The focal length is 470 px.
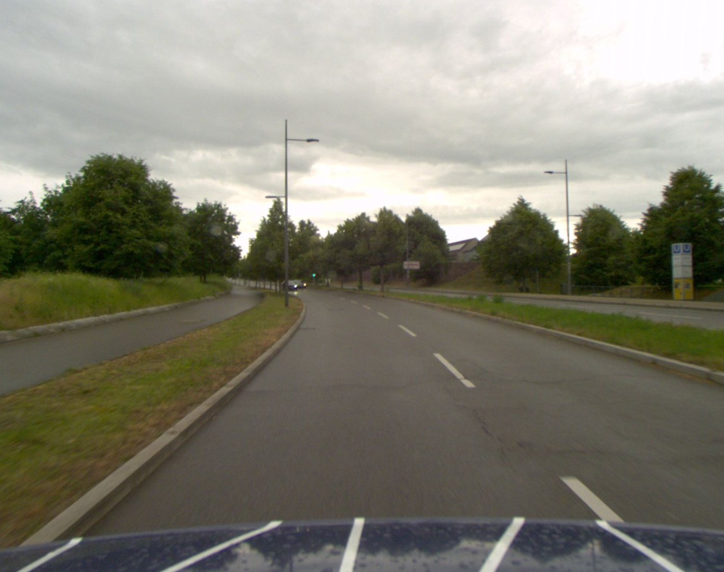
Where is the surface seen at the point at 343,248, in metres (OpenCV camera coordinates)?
(-2.12, -4.26, 54.01)

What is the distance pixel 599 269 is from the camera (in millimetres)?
44820

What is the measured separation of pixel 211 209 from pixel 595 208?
124 ft

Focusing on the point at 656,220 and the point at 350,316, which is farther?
the point at 656,220

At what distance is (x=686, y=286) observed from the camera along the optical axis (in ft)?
99.1

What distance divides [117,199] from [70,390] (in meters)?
19.9

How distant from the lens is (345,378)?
8.03m

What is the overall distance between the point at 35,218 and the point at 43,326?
108ft

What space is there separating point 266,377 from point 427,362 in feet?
10.2

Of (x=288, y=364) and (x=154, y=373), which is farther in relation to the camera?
(x=288, y=364)

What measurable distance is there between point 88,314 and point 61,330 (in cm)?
222

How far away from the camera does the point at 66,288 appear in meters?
16.2

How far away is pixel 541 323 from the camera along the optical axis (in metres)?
13.6

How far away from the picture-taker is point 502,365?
8686 millimetres

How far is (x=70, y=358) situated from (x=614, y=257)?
148ft

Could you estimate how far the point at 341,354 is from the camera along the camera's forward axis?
34.7 feet

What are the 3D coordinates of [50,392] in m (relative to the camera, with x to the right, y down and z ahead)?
(-4.51, 1.54, 6.83)

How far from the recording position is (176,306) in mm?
22790

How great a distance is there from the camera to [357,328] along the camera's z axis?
52.1ft

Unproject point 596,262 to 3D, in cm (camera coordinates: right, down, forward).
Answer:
(2269, -224, 4592)

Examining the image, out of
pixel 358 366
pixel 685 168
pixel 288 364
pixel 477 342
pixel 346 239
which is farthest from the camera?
pixel 346 239

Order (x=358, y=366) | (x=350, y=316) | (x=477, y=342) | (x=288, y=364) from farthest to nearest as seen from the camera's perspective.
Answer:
(x=350, y=316), (x=477, y=342), (x=288, y=364), (x=358, y=366)
